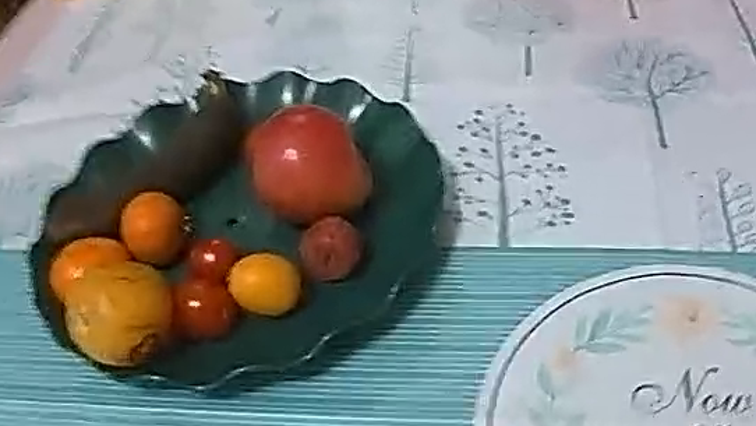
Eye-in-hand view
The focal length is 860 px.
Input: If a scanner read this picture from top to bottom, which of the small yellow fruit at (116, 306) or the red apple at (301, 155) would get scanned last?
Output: the small yellow fruit
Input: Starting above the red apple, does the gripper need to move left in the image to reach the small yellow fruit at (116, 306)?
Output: yes
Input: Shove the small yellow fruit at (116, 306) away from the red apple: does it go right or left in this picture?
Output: left
